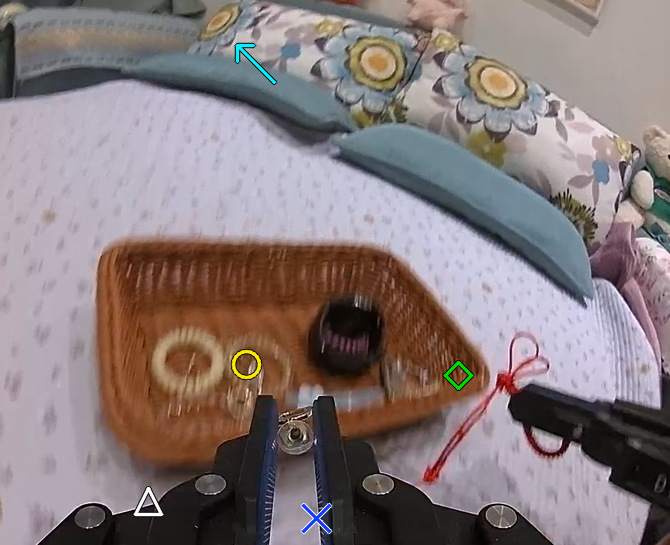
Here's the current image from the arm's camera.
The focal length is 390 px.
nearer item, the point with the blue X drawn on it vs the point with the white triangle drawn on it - the point with the white triangle drawn on it
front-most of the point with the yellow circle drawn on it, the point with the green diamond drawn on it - the point with the yellow circle drawn on it
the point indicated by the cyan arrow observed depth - 1015mm
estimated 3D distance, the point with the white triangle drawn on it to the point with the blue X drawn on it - 104mm
